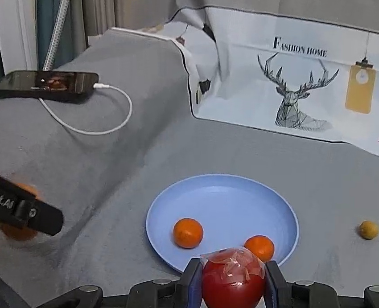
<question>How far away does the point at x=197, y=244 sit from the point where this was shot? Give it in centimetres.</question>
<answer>Estimated at 40.7 centimetres.</answer>
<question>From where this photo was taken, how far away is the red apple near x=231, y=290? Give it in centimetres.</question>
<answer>I'd estimate 11.6 centimetres.</answer>
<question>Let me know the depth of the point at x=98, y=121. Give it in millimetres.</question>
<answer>Somewhere near 460 millimetres.</answer>
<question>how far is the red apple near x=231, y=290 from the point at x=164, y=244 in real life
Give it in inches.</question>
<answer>12.2 inches or so.</answer>
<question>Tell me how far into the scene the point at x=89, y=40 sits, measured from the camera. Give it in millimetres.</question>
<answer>The depth is 942 millimetres.</answer>
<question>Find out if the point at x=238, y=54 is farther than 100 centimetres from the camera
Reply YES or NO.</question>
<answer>NO</answer>
